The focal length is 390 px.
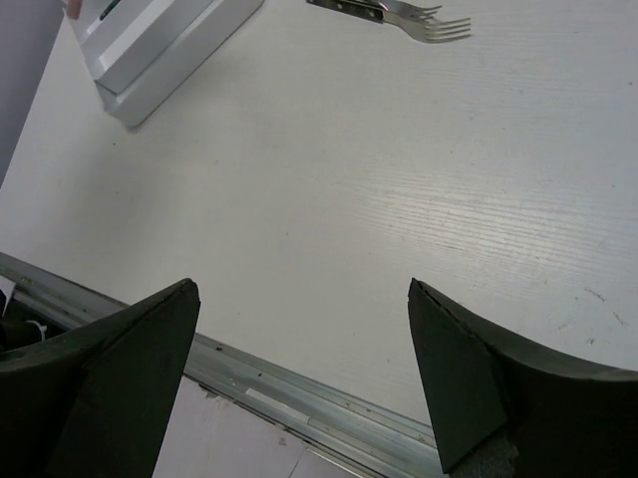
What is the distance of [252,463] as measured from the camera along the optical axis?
38.2 cm

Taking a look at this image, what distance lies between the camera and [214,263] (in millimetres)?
457

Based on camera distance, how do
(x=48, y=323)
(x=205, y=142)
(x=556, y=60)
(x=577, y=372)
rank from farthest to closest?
(x=48, y=323)
(x=205, y=142)
(x=556, y=60)
(x=577, y=372)

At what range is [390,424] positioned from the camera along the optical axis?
346mm

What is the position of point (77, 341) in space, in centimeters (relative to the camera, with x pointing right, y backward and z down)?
(-5.4, -8.5, 2.1)

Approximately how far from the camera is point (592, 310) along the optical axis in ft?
0.994

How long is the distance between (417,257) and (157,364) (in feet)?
0.952

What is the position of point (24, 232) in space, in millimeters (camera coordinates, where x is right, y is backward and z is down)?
(-476, -623, -20)

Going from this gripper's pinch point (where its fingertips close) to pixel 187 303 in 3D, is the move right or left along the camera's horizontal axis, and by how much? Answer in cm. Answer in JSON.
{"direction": "left", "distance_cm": 4.0}

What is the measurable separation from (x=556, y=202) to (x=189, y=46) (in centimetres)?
46.8

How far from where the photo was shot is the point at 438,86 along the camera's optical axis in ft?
1.282

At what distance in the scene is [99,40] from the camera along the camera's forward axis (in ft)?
1.987

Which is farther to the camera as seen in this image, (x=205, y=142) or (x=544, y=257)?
(x=205, y=142)

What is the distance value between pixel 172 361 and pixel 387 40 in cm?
41.7

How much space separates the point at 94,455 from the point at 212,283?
37.9cm

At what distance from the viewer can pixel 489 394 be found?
7.9 cm

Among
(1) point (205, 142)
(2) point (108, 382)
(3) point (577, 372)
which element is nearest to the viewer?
(3) point (577, 372)

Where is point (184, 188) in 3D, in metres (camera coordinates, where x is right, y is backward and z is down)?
(-0.172, -0.499, -0.072)

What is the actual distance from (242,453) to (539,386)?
39.3cm

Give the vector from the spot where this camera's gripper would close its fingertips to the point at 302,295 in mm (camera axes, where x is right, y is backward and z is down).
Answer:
(-11, -254, 35)

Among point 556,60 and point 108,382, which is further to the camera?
point 556,60

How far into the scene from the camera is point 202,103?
517 mm

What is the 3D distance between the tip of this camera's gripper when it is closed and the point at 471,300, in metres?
0.237

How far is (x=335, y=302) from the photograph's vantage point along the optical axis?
0.388 metres

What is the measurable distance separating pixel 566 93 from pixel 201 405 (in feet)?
1.539

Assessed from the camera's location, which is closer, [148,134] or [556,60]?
[556,60]

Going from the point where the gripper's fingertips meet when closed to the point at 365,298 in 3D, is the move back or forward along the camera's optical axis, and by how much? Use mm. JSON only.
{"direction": "forward", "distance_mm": 227}
